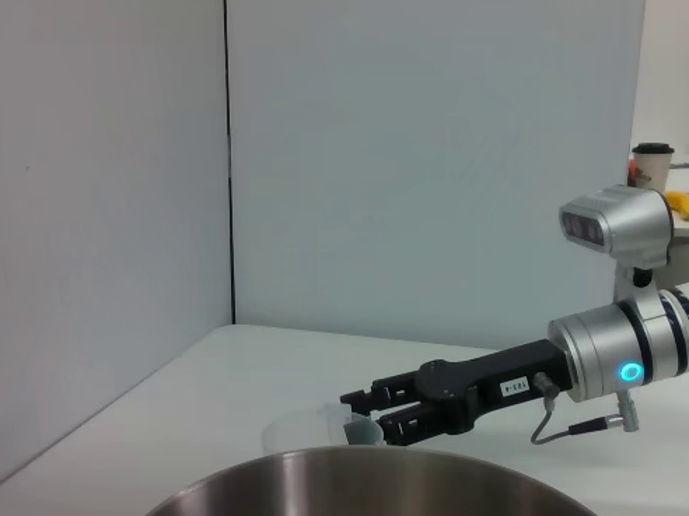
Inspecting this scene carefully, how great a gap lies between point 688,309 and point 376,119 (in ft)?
1.278

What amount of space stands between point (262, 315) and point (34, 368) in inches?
13.63

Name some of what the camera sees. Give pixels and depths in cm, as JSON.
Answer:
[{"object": "paper cup", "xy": [651, 164], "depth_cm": 188.7}]

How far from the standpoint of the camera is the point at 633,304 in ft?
1.819

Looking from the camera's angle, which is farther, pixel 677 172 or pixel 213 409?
pixel 677 172

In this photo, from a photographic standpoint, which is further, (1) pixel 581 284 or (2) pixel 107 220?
(1) pixel 581 284

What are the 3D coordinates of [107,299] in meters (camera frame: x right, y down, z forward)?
(-0.193, 0.034, 0.695)

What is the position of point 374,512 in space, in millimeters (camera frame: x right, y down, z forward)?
(15, 126, 418)

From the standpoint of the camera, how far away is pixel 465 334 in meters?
0.867

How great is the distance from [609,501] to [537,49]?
0.410 metres

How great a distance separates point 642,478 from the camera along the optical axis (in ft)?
1.954

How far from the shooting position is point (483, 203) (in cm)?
82.9

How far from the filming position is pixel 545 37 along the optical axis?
2.537 feet

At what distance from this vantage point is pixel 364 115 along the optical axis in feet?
2.754

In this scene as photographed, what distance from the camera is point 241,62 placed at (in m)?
0.861

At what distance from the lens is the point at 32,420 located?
617 mm

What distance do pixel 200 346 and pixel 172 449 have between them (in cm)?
22.9
